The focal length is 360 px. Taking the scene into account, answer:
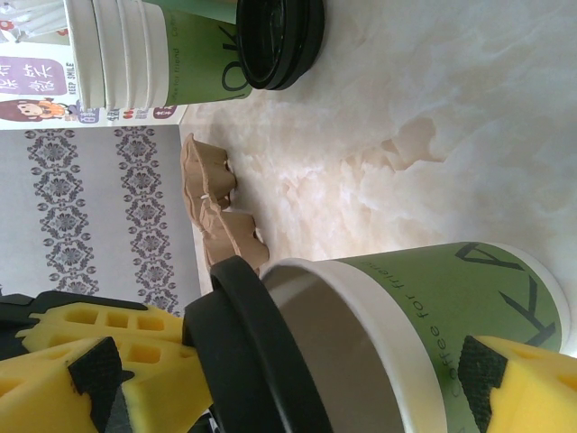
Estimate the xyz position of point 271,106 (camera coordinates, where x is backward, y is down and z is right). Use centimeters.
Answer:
(-33.7, -10.8, -1.6)

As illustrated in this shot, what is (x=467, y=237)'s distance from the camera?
181 mm

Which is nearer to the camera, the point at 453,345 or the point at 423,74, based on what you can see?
the point at 453,345

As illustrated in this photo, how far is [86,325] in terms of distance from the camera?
0.405 ft

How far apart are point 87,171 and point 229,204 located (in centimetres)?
32.3

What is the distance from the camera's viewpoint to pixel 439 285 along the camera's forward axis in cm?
11.7

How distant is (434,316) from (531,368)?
0.04 metres

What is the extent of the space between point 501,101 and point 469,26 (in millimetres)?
40

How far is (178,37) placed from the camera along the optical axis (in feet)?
0.91

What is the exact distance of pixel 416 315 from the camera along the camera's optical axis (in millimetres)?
103

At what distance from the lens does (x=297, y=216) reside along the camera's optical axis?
0.32m

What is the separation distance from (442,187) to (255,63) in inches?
7.17

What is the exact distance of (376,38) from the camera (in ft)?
0.70

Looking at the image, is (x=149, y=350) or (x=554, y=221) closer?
(x=149, y=350)

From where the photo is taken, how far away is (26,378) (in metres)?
0.07

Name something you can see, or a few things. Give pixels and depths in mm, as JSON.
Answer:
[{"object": "cardboard carrier", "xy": [220, 212], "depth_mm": 373}]

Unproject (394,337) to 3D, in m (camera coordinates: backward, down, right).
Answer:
(-0.094, 0.031, 0.028)

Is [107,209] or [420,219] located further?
[107,209]
